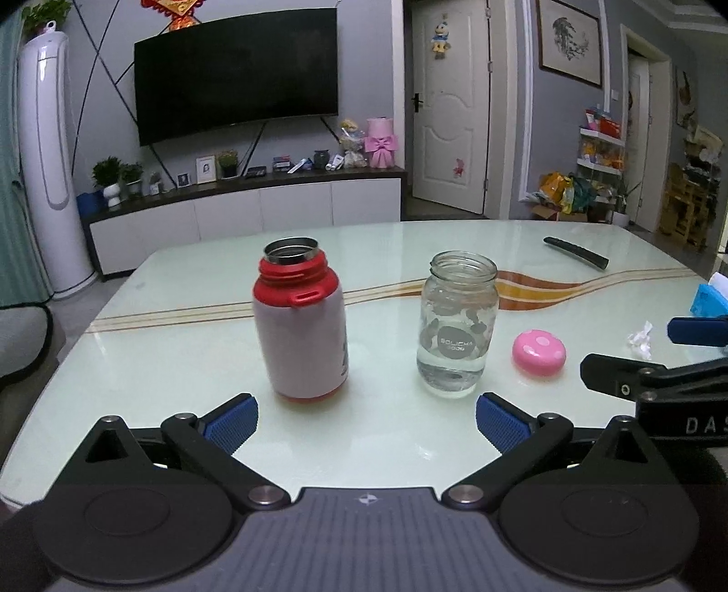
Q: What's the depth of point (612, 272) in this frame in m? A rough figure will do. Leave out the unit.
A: 0.6
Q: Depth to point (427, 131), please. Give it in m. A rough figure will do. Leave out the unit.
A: 2.7
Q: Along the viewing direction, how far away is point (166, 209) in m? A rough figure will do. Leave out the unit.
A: 1.6
